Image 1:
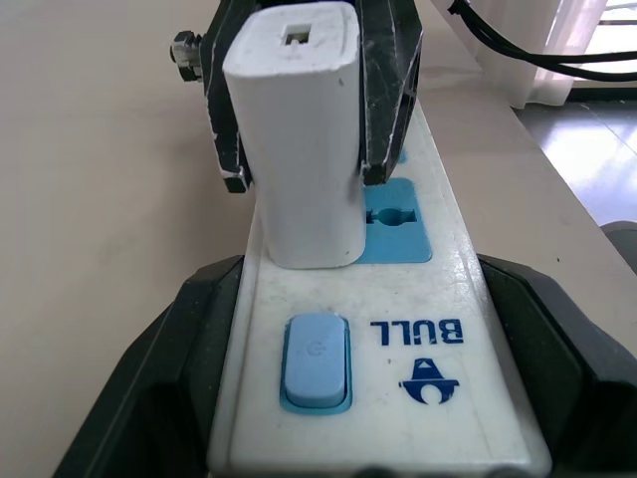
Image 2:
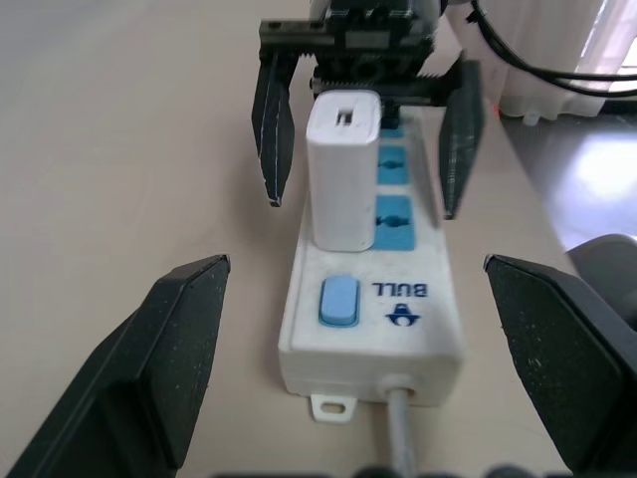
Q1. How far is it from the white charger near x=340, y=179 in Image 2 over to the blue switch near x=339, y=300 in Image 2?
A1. 3.8 centimetres

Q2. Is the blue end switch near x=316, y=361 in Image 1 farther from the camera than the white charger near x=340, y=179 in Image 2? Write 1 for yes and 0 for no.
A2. 0

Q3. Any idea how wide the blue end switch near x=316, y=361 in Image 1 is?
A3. 1.1 centimetres

